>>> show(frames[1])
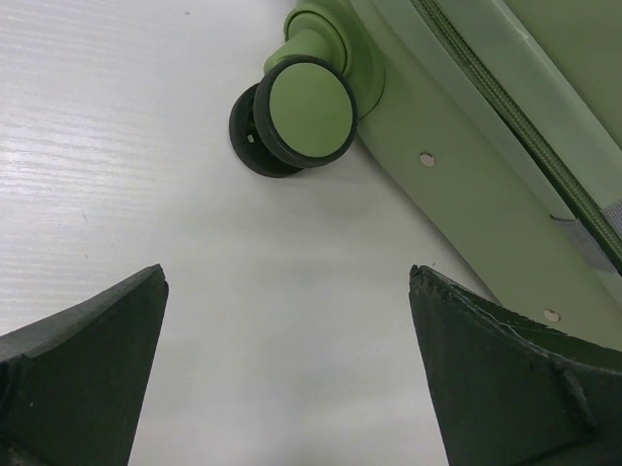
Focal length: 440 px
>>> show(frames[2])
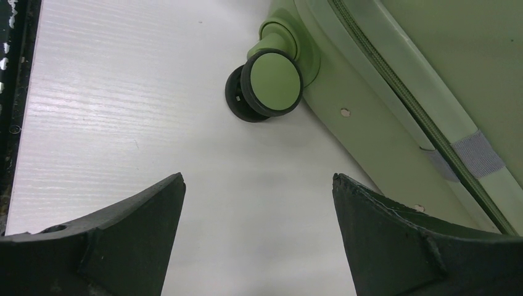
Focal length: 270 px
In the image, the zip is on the right.
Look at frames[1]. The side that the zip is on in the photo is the right.
